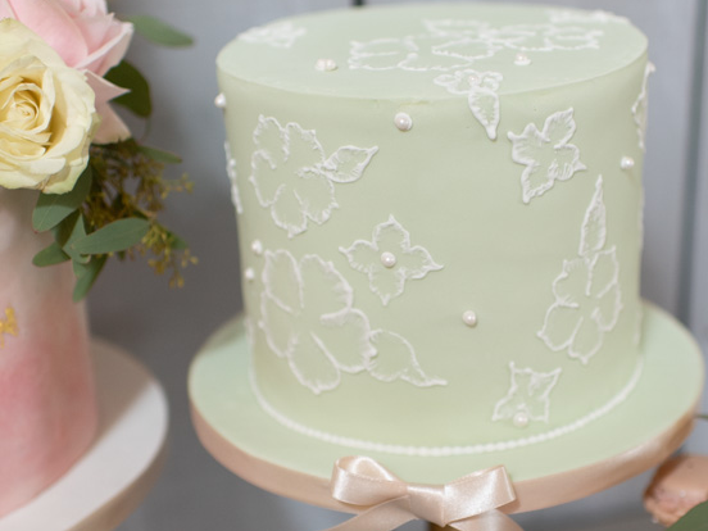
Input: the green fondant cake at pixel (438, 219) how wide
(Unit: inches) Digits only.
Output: 6.2
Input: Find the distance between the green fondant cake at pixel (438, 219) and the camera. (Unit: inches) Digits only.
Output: 23.3
